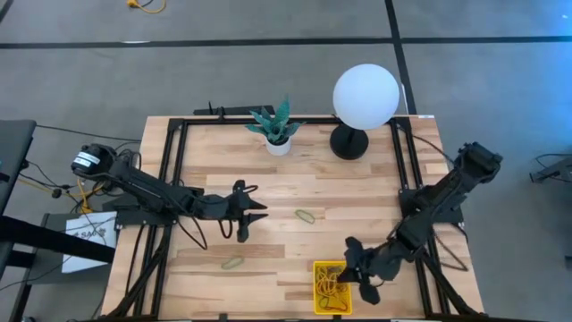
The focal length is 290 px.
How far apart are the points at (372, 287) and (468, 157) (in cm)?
40.4
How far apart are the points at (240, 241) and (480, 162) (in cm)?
64.6
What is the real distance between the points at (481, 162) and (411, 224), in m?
0.219
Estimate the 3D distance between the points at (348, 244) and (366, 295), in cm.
15.4
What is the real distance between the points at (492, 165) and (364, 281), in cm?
42.2
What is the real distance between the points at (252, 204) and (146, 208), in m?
0.343
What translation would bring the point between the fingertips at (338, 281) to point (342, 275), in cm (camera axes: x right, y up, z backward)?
1.0, 2.3, 1.3
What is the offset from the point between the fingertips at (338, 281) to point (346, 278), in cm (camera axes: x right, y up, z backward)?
1.7, 2.0, 2.9
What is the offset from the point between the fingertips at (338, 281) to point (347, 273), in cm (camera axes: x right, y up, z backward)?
2.3, 2.9, 1.5
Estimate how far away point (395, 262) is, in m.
0.658
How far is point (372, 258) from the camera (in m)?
0.754
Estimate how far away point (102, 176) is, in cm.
68.2
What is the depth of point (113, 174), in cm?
67.6
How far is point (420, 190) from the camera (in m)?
0.924
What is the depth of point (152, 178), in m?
0.733
